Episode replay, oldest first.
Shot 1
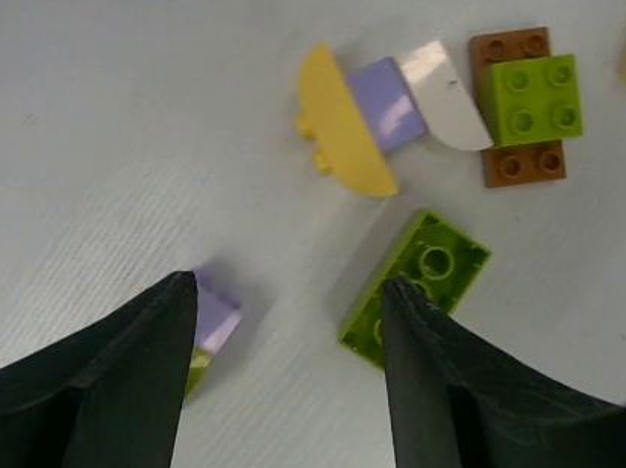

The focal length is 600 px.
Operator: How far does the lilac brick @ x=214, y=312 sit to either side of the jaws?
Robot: My estimate is 28 mm left.
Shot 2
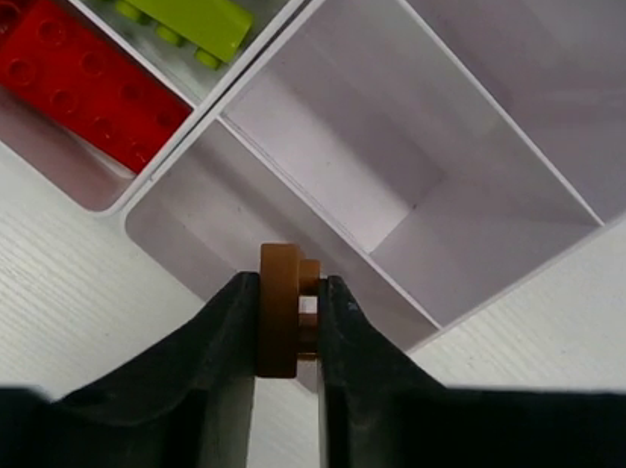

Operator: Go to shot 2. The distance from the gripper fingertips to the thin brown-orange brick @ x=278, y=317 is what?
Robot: About 15 mm straight-line.
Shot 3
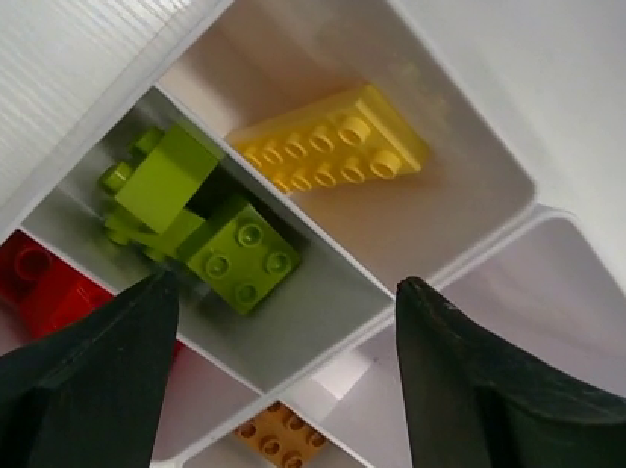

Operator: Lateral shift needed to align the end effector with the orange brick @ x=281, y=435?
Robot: Probably 5 mm left.
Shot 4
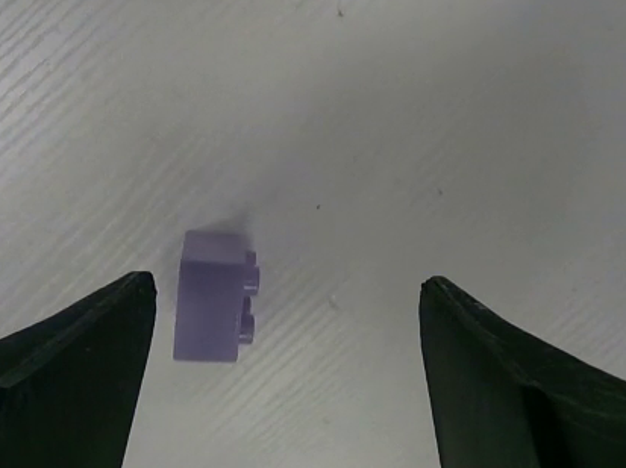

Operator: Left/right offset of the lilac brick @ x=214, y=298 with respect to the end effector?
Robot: About 20 mm left, I think.
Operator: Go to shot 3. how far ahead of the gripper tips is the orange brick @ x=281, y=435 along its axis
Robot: 14 mm ahead.
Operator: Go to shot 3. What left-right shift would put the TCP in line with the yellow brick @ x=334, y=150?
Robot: Estimate: 15 mm right.
